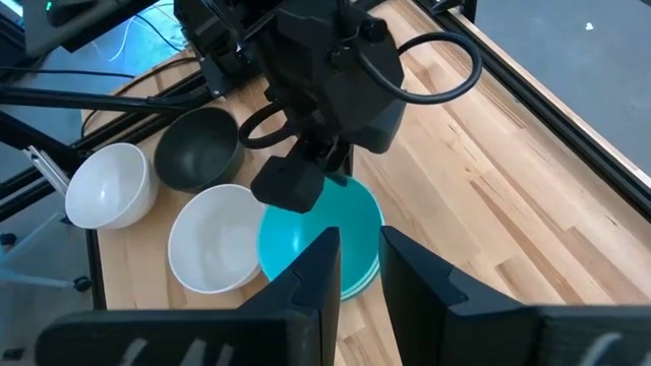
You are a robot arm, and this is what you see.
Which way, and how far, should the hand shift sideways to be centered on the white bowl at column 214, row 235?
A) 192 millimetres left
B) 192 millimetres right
A
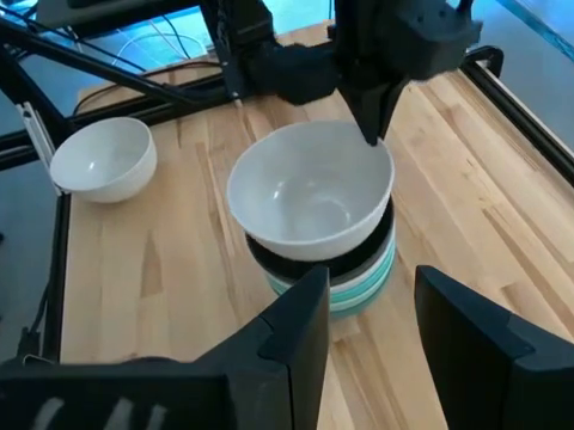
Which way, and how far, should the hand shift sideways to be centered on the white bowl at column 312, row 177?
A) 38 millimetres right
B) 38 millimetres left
B
